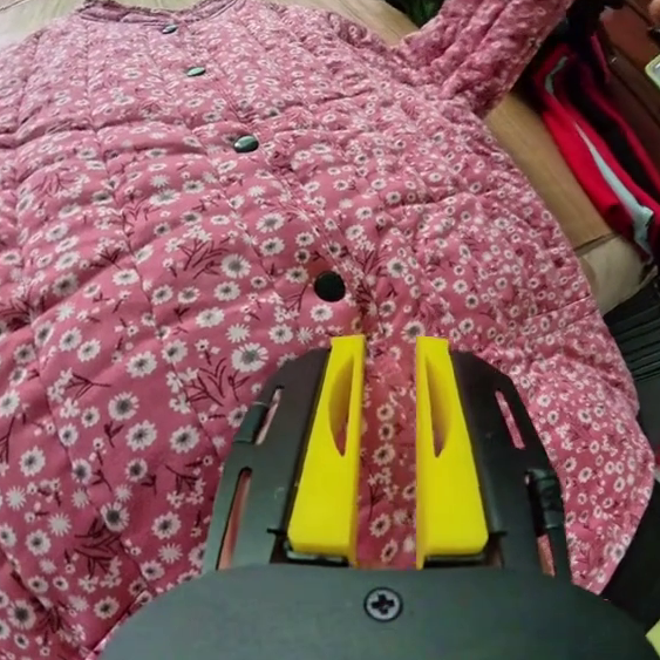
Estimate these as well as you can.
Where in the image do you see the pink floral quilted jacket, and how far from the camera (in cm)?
(169, 242), 16.9 cm
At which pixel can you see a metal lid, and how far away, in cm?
Not in view
